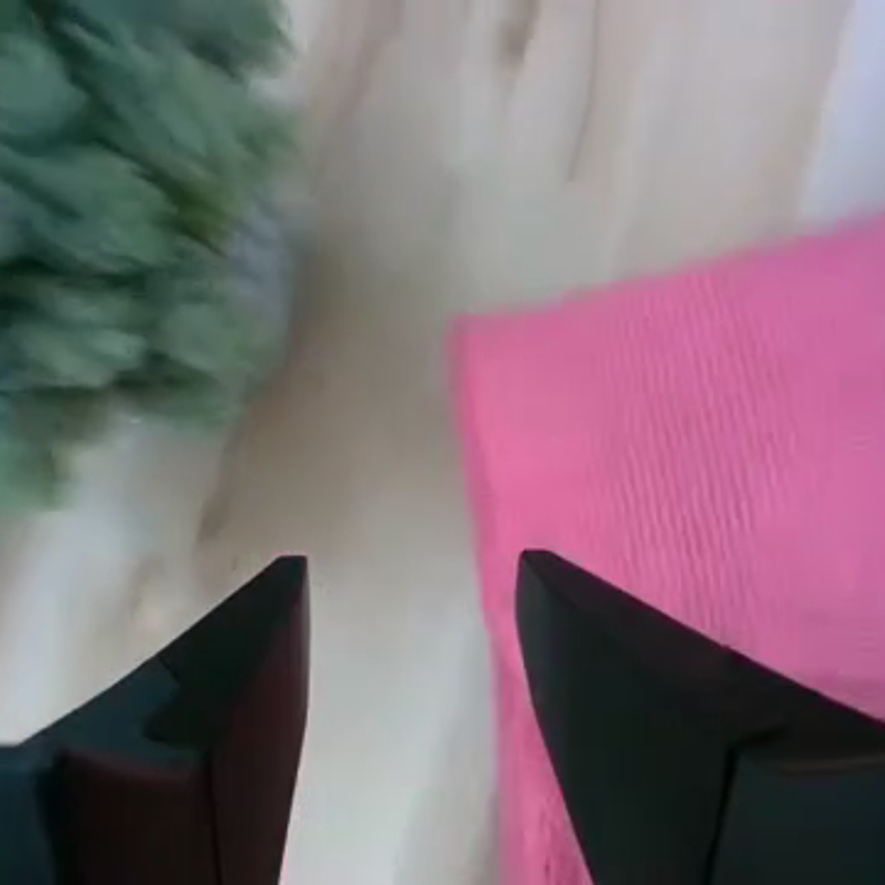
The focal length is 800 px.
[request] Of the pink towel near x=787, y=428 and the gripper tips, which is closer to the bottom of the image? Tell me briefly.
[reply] The gripper tips are closer to the bottom edge than the pink towel near x=787, y=428.
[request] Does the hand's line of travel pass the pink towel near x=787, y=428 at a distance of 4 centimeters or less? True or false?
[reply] false
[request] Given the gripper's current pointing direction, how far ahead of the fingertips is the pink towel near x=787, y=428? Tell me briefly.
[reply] Still 6.2 centimeters.
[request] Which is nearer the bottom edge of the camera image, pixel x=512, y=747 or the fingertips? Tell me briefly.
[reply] Pixel x=512, y=747 is nearer the bottom of the camera image than the fingertips.
